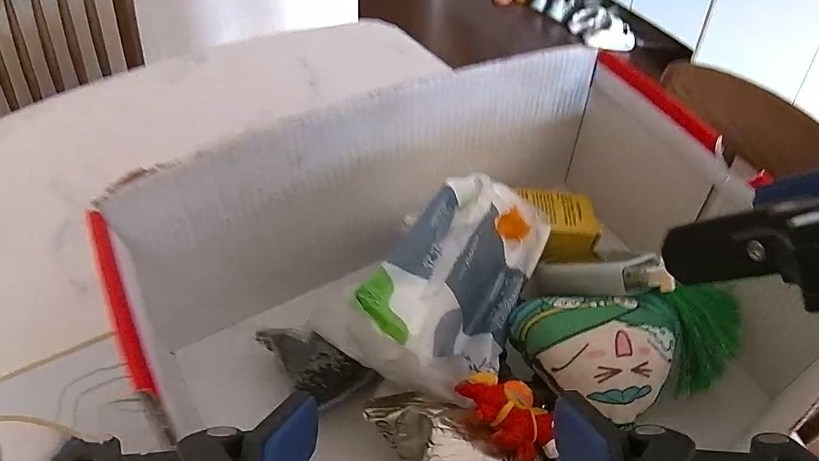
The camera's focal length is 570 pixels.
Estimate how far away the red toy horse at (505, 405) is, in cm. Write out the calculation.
True span ≈ 4.0 cm
Opposite edges: (481, 372), (538, 451)
Span in the image = √((538 − 481)² + (451 − 372)²) = 97 px
Distance = focal length × true span ÷ span in the image = 570 × 4.0 ÷ 97 = 23.5 cm
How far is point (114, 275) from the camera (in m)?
0.18
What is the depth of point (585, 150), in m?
0.35
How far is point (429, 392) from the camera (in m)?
0.22
